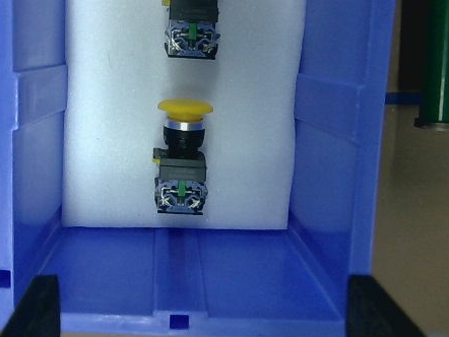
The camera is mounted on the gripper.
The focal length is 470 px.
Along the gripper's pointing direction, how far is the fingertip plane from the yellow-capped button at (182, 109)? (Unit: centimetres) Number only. 16.5
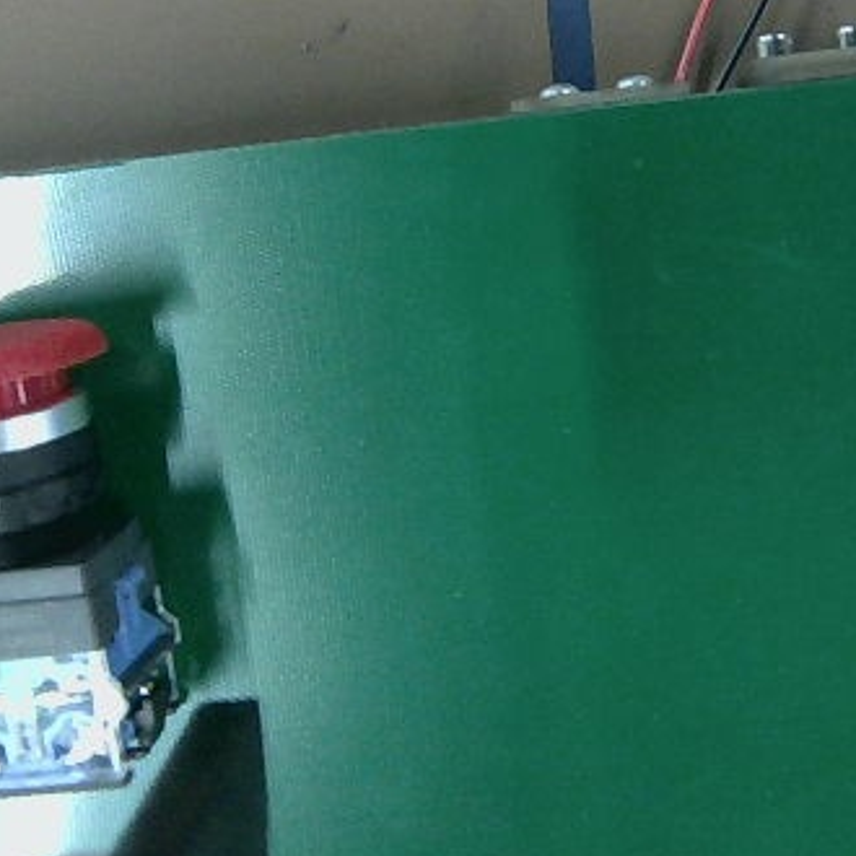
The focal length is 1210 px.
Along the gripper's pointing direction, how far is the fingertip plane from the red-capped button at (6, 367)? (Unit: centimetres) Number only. 5.6
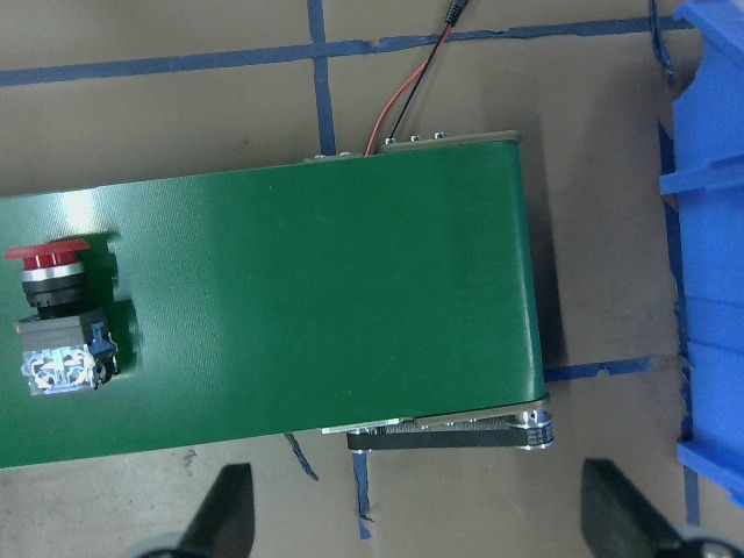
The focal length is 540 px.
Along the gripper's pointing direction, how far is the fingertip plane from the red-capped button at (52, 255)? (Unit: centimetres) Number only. 13.1
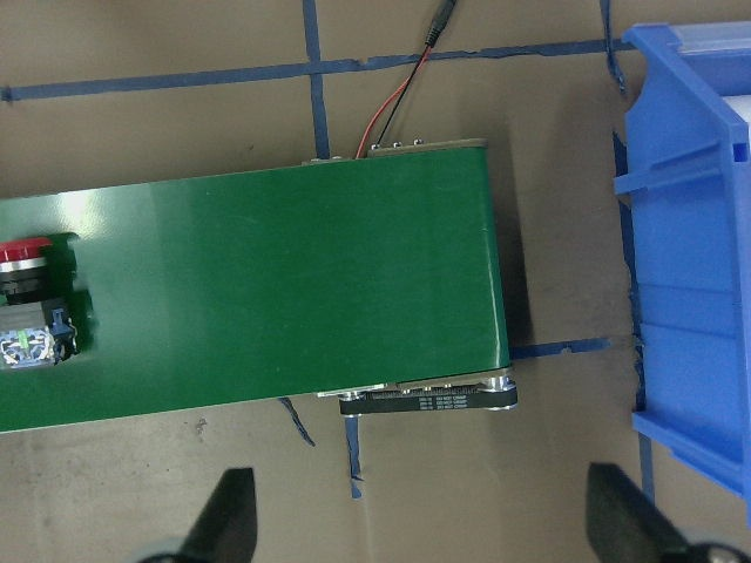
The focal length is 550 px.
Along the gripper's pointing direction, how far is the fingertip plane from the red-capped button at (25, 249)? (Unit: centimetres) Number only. 18.1
